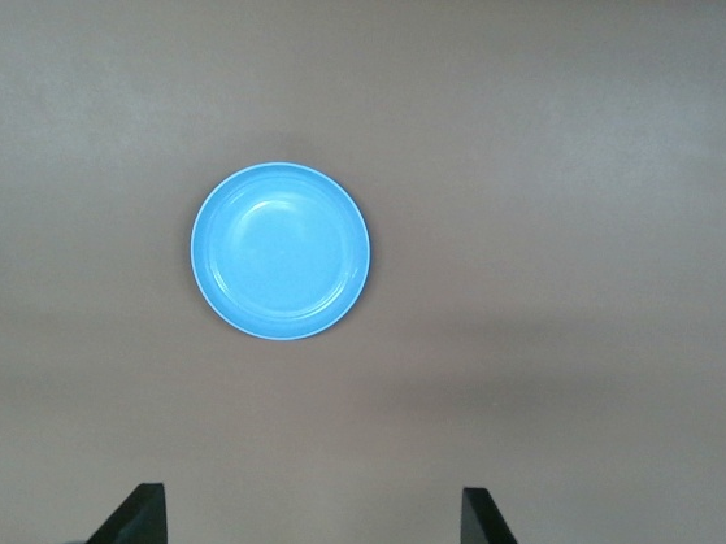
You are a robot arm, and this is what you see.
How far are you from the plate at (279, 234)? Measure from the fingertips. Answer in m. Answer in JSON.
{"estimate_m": 0.442}
